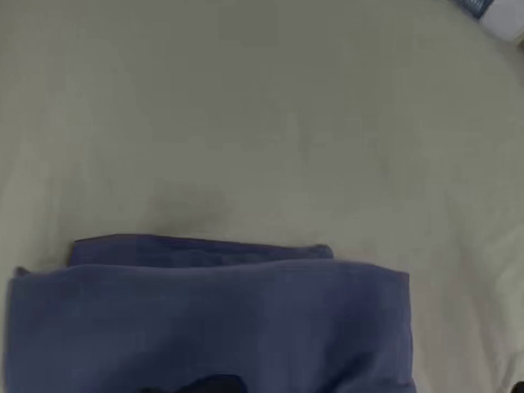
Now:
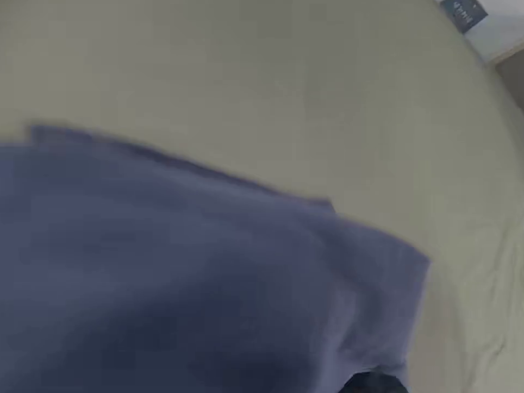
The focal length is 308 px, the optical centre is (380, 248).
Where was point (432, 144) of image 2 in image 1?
[445, 152]
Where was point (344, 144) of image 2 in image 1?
[341, 181]
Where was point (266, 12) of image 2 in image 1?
[247, 71]
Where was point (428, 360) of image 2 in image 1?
[452, 373]
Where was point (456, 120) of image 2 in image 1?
[474, 118]
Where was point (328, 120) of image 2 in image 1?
[321, 162]
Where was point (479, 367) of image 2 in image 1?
[517, 372]
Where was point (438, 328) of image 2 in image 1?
[463, 340]
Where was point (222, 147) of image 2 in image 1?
[221, 215]
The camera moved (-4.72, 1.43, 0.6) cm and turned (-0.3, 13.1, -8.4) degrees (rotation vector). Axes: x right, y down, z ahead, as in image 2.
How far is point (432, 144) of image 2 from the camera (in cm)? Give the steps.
Same point in image 1: (445, 152)
Lens distortion: small
Corrected for the turn = (445, 152) rotated by (0.3, -13.1, 8.4) degrees = (387, 158)
Shift in x = 387 - 432 = -45 px
Pixels from centre = 387 - 380 = 7 px
Depth = (focal length * move right - pixels from centre * move ahead) / shift = (308 * (-4.72) - 7 * 0.6) / (-45) = (-1453.76 - 4.2) / (-45) = -1457.96 / (-45) = 32.4 cm
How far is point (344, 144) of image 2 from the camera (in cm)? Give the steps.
Same point in image 1: (341, 181)
Lens distortion: small
Corrected for the turn = (341, 181) rotated by (0.3, -13.1, 8.4) degrees = (277, 165)
Shift in x = 277 - 344 = -67 px
Pixels from centre = 277 - 380 = -103 px
Depth = (focal length * move right - pixels from centre * move ahead) / shift = (308 * (-4.72) - (-103) * 0.6) / (-67) = (-1453.76 - (-61.8)) / (-67) = -1391.96 / (-67) = 20.8 cm
